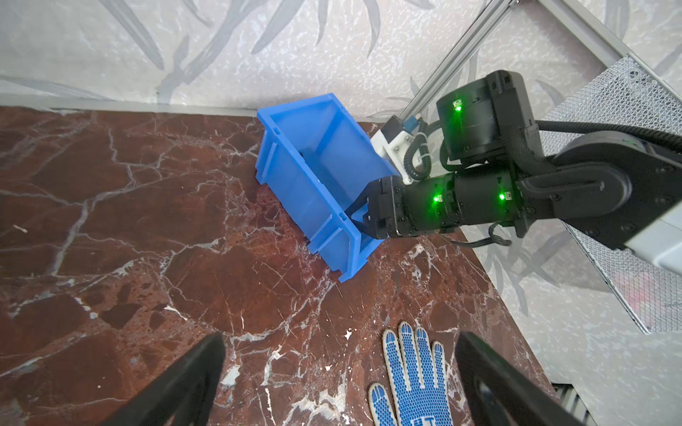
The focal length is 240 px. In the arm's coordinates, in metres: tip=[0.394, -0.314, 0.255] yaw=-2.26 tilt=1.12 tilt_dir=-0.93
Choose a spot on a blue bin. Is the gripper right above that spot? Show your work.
Blue bin: at (318, 163)
Going straight down, the gripper lands at: (241, 374)
Error right in the image ≈ 0.071 m
Error up in the image ≈ 0.327 m
Image right, in the arm's axes = (cos(yaw), sin(yaw)) = (cos(-2.26), sin(-2.26)) = (-0.636, -0.772)
Image up, in the arm's axes = (-sin(yaw), cos(yaw)) = (0.772, -0.636)
Move = error right · image right + error up · image up = 0.071 · (-0.636, -0.772) + 0.327 · (0.772, -0.636) = (0.207, -0.263) m
Target = tip + move = (0.394, -0.314) + (0.207, -0.263) = (0.601, -0.577) m
Distance to move = √(0.207² + (-0.263)²) = 0.335 m
Lined up (within 0.02 m)? 0.335 ≥ 0.02, so no
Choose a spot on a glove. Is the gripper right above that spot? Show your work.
Glove: at (415, 371)
Going straight down, the gripper lands at: (241, 374)
Error right in the image ≈ 0.253 m
Error up in the image ≈ 0.005 m
Image right, in the arm's axes = (cos(yaw), sin(yaw)) = (cos(-2.26), sin(-2.26)) = (-0.636, -0.772)
Image up, in the arm's axes = (-sin(yaw), cos(yaw)) = (0.772, -0.636)
Move = error right · image right + error up · image up = 0.253 · (-0.636, -0.772) + 0.005 · (0.772, -0.636) = (-0.157, -0.198) m
Target = tip + move = (0.394, -0.314) + (-0.157, -0.198) = (0.237, -0.512) m
Distance to move = √((-0.157)² + (-0.198)²) = 0.253 m
Lined up (within 0.02 m)? 0.253 ≥ 0.02, so no
